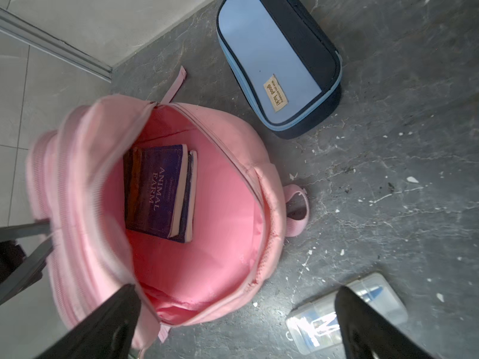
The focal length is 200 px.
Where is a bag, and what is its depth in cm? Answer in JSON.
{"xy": [283, 57], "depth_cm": 25.7}
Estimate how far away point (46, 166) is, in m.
0.19
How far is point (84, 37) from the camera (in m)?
0.55
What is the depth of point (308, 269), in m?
0.26
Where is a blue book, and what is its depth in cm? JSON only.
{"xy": [155, 166], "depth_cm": 30.8}
